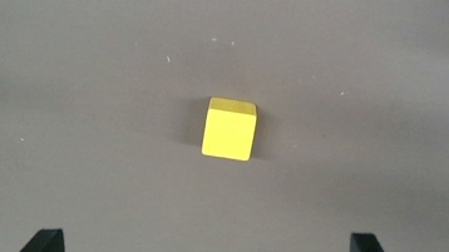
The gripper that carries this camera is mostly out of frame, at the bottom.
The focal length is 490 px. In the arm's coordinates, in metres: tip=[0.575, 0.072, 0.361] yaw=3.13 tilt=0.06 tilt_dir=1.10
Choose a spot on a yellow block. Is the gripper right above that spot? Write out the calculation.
Yellow block: pixel (231, 122)
Where the gripper would land: (239, 66)
Gap right in the image ≈ -0.007 m
Gap up in the image ≈ -0.048 m
Image right, in the arm's axes = (cos(yaw), sin(yaw)) = (cos(3.13), sin(3.13)) = (-1.000, 0.012)
Image up, in the arm's axes = (-sin(yaw), cos(yaw)) = (-0.012, -1.000)
Move = gap right × image right + gap up × image up = -0.007 × (-1.000, 0.012) + (-0.048) × (-0.012, -1.000) = (0.008, 0.048) m
New position = tip + move = (0.575, 0.072) + (0.008, 0.048) = (0.583, 0.120) m
Distance to move = √(0.008² + 0.048²) = 0.049 m
Lined up (within 0.02 m)? 0.049 ≥ 0.02, so no
